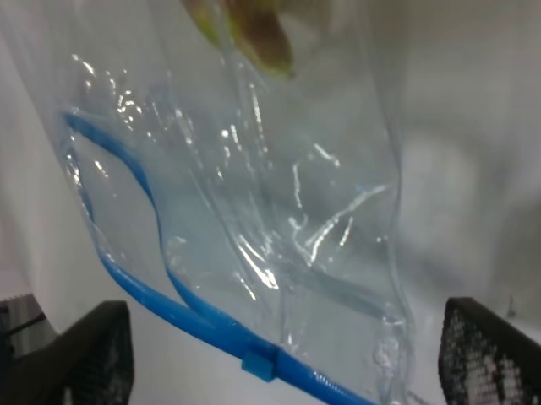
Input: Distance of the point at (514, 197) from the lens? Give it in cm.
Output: 13.0 cm.
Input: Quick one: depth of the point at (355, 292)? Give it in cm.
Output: 17.8 cm.
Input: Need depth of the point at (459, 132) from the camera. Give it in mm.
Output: 140 mm.
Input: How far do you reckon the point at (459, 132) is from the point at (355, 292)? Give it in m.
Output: 0.067 m.
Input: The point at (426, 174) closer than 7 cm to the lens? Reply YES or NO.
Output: NO.
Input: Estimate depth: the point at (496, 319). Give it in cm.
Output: 10.3 cm.
